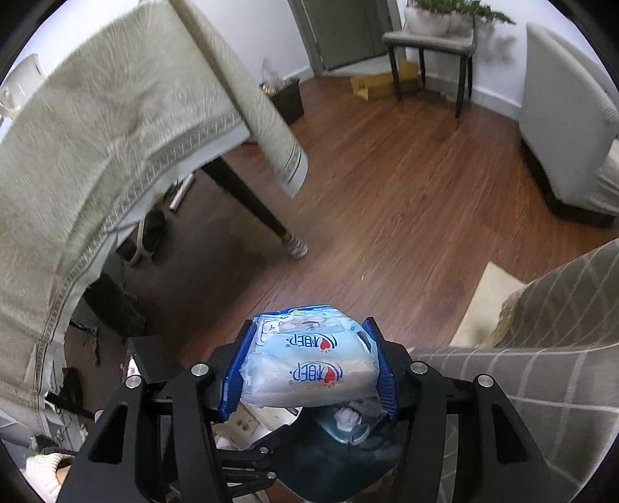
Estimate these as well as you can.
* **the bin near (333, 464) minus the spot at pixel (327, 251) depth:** -32.7cm
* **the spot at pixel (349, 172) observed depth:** 83.6cm
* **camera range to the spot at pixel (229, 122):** 26.8cm
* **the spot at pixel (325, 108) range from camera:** 117.1cm
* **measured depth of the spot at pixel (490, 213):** 59.3cm
